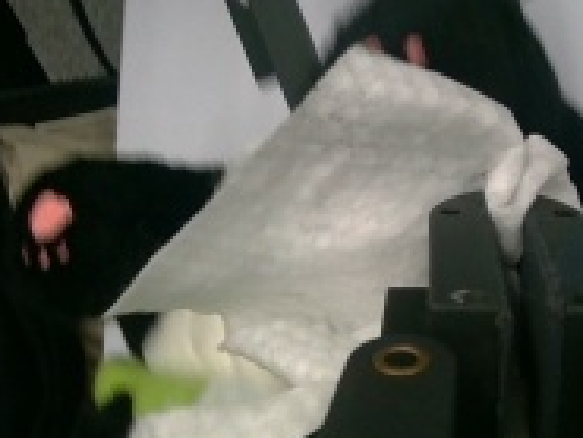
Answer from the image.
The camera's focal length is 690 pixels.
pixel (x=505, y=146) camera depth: 0.11 metres
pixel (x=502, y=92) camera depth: 0.14 metres
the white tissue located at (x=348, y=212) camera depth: 0.12 metres
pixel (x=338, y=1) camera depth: 0.30 metres
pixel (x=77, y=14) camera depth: 1.17 metres
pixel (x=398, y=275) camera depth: 0.12 metres
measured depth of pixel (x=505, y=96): 0.14 metres
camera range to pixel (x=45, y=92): 0.55 metres
